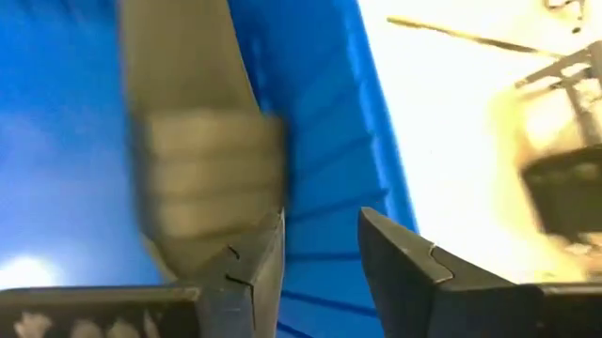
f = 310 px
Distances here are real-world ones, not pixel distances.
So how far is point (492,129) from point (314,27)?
approx. 235.9cm
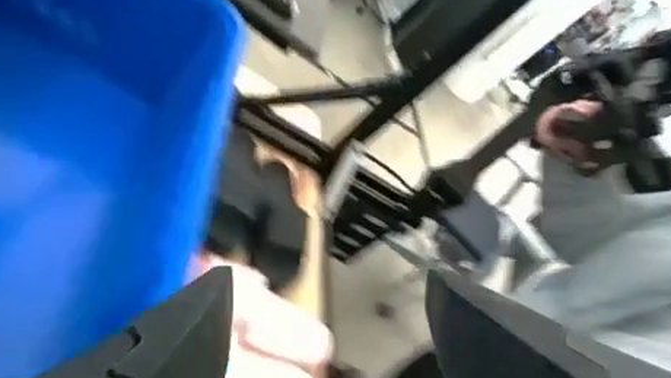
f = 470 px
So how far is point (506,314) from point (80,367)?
approx. 6.7cm
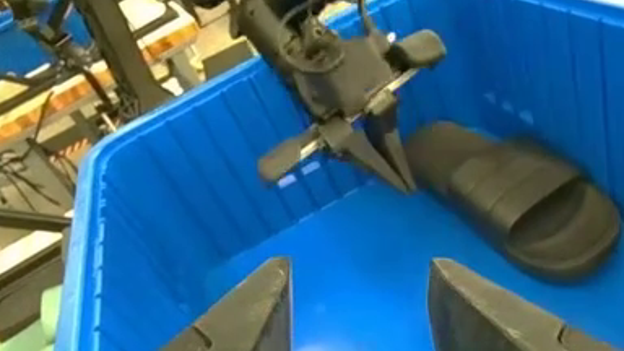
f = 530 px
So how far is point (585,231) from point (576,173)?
approx. 5.3cm
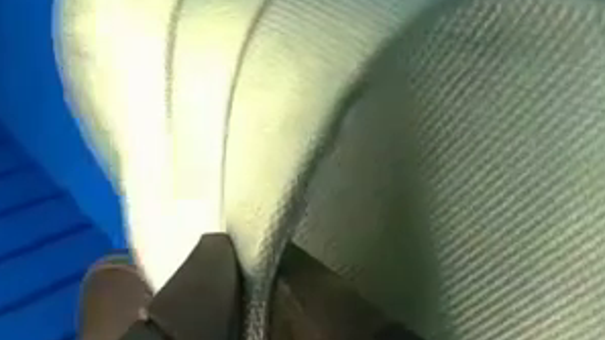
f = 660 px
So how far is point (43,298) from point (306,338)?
approx. 27.6cm
